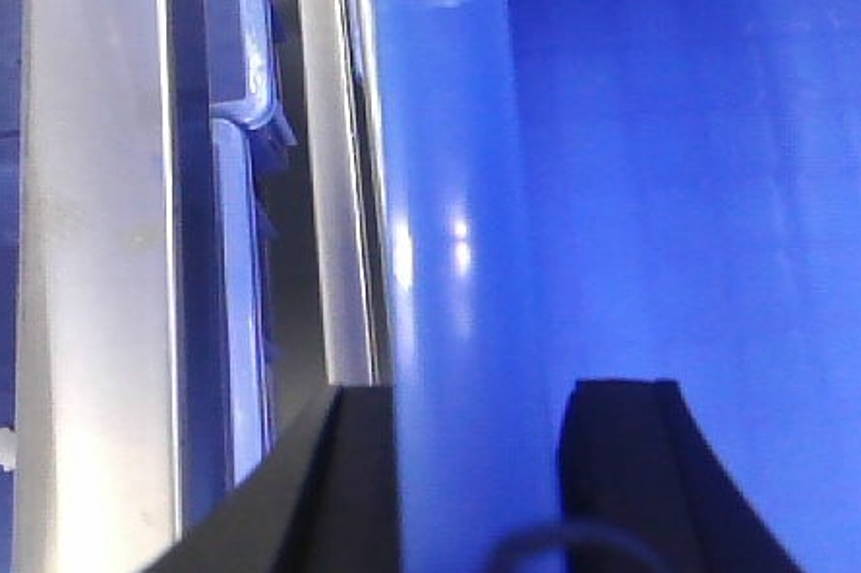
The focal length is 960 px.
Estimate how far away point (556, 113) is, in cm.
28.0
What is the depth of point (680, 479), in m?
0.090
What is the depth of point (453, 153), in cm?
8.8
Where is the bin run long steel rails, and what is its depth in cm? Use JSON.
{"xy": [99, 140], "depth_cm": 25.3}
